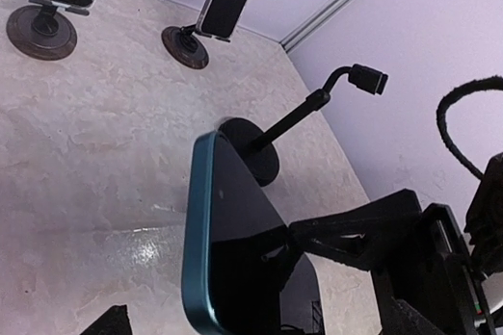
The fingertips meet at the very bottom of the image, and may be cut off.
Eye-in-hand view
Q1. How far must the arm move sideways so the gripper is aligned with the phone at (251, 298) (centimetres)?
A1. 0.2 centimeters to the left.

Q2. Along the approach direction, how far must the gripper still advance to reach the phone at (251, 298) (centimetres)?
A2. About 0.8 centimeters.

